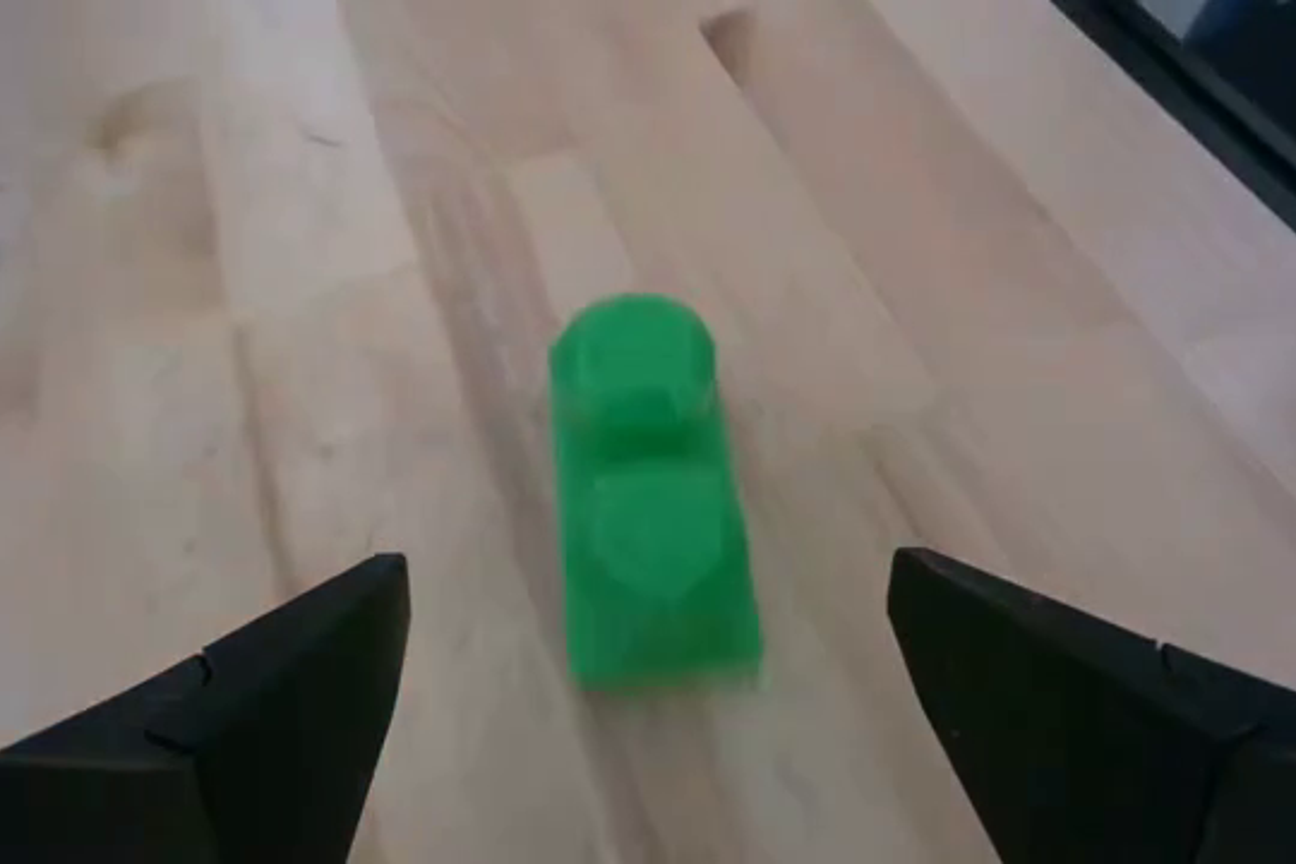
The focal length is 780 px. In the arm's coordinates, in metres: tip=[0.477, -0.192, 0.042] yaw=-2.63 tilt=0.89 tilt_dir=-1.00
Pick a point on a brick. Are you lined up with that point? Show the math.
Brick: pixel (644, 514)
Spot straight below the gripper: (644, 602)
Offset right in the picture ≈ 0.000 m
Offset up in the picture ≈ 0.014 m
Picture right, in the arm's axes = (cos(yaw), sin(yaw)) = (cos(-2.63), sin(-2.63)) = (-0.872, -0.490)
Picture up, in the arm's axes = (-sin(yaw), cos(yaw)) = (0.490, -0.872)
Move = offset right × picture right + offset up × picture up = 0.000 × (-0.872, -0.490) + 0.014 × (0.490, -0.872) = (0.007, -0.012) m
Target = tip + move = (0.477, -0.192) + (0.007, -0.012) = (0.484, -0.204) m
Length of the move = √(0.007² + (-0.012)²) = 0.014 m
Lined up (within 0.02 m)? 0.014 < 0.02, so yes
